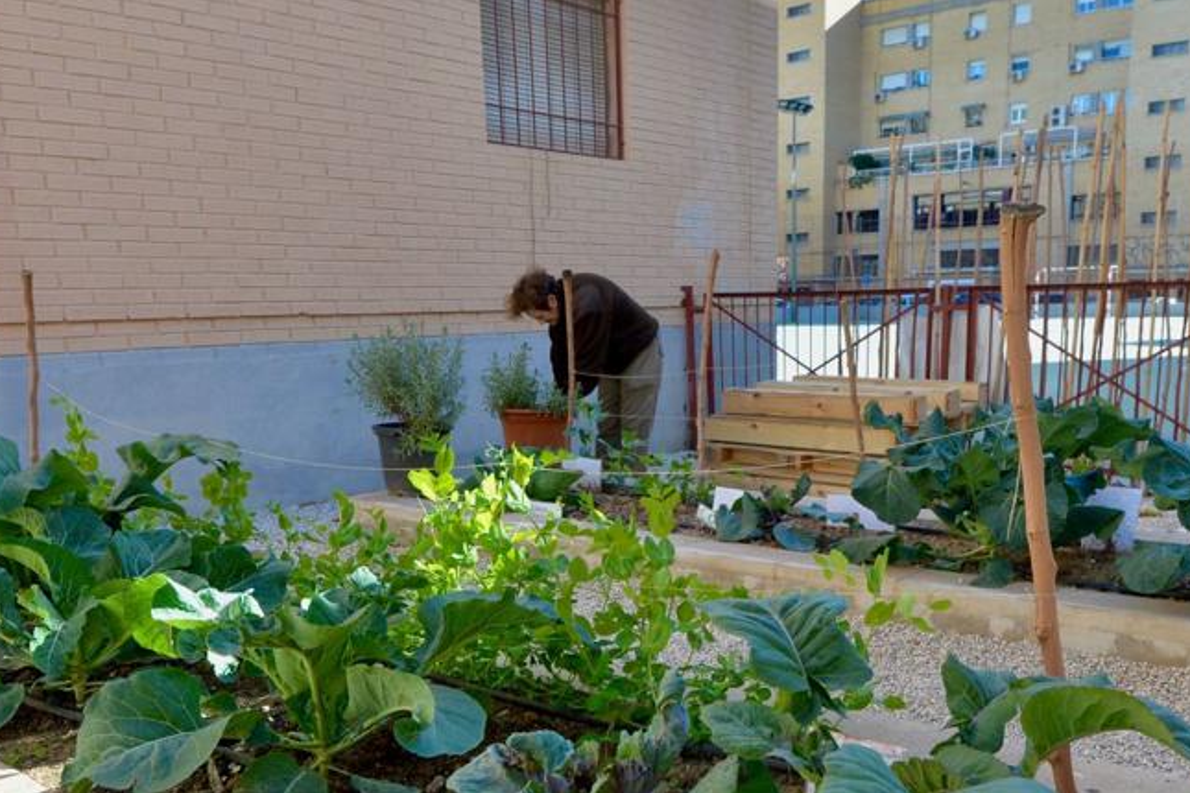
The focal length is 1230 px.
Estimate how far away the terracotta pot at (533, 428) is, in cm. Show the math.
Endpoints: (500, 424), (567, 428)
Real span ≈ 37.9 cm
Span in the image = √((567 − 500)² + (428 − 424)²) = 67 px
Depth = focal length × real span / span in the image = 1230 × 37.9 / 67 = 695.8 cm
